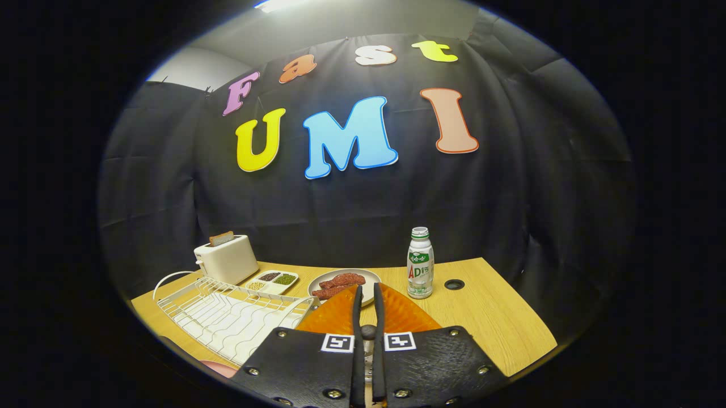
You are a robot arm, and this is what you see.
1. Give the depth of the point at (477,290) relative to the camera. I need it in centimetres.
37.2 centimetres
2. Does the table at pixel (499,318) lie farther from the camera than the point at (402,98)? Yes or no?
No
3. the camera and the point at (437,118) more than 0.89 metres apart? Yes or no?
No
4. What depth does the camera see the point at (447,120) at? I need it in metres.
0.513 metres
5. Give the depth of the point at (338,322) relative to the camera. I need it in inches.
3.3 inches
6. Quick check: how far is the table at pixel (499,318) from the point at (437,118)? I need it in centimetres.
66.4 centimetres
